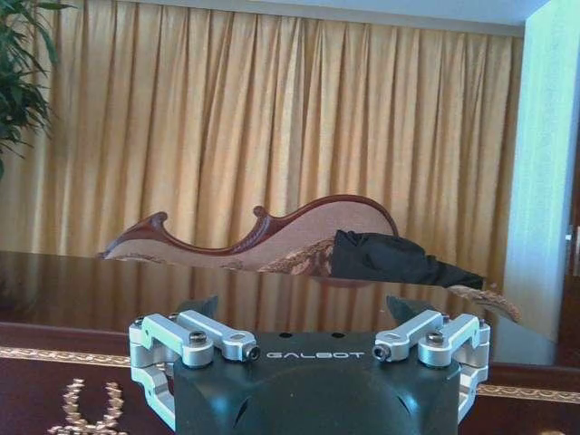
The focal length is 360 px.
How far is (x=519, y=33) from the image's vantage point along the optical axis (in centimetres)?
250.9

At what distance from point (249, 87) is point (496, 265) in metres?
2.205

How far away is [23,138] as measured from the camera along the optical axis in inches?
96.82

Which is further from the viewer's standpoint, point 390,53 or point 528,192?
point 390,53

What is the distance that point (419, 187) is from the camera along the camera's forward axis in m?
2.572

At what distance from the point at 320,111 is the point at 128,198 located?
151.2cm

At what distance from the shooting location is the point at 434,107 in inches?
100.94

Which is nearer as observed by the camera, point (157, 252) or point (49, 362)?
point (49, 362)

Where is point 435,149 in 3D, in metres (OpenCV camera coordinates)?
(1.090, -0.517, 2.579)

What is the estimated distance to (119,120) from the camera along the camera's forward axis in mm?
2509

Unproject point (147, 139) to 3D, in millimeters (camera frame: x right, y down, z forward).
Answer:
(-989, -576, 2522)

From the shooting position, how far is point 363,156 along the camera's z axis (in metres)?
2.574

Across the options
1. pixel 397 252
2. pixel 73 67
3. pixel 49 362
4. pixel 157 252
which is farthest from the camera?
pixel 73 67

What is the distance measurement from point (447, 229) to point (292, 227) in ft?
4.074

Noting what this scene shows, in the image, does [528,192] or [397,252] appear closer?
[397,252]

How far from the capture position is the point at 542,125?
1.936 metres

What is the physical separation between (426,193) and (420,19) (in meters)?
1.216

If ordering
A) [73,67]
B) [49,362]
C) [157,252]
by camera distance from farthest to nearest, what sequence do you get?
[73,67], [157,252], [49,362]

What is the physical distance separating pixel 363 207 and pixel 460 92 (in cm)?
130.9

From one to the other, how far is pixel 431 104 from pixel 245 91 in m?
1.352

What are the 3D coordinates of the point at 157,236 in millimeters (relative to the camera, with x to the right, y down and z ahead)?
(-723, 91, 1990)

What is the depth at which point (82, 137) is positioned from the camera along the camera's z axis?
2504 mm

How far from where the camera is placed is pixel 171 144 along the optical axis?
8.307 ft
